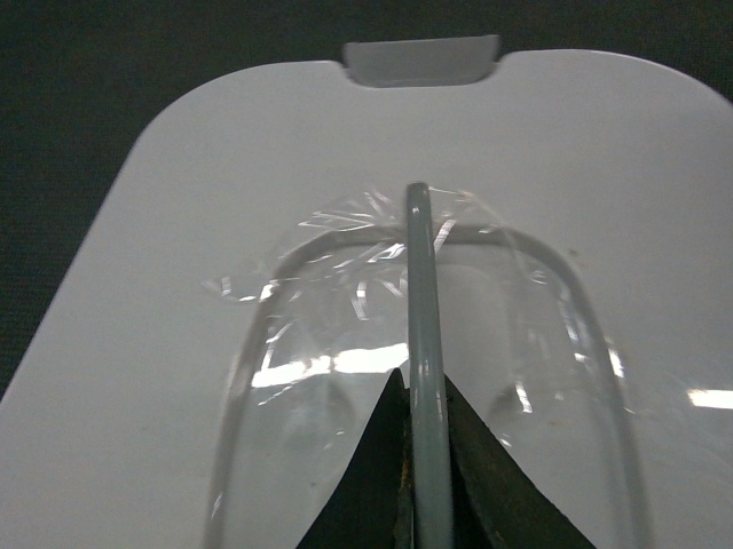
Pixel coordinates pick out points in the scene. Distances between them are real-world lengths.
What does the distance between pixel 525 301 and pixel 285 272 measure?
0.073 meters

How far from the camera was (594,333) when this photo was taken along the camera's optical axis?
128mm

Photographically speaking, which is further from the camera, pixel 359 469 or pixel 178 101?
pixel 178 101

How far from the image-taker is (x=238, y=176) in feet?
0.560

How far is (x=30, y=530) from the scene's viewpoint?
0.106 meters

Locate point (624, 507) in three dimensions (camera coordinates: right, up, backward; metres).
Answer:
(0.057, -0.051, -0.106)

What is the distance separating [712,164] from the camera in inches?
6.04

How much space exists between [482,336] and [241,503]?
0.249 ft

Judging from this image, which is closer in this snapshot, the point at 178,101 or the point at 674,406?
the point at 674,406

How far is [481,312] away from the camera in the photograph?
135mm

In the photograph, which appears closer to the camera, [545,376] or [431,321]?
[431,321]

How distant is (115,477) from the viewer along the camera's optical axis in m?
0.117

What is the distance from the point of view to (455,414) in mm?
77

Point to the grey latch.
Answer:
[422, 60]

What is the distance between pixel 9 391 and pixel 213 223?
2.95 inches

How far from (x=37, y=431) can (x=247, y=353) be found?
5.9cm

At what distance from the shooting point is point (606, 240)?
5.39 inches

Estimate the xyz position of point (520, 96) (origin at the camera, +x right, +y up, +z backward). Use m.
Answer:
(0.056, 0.074, -0.179)
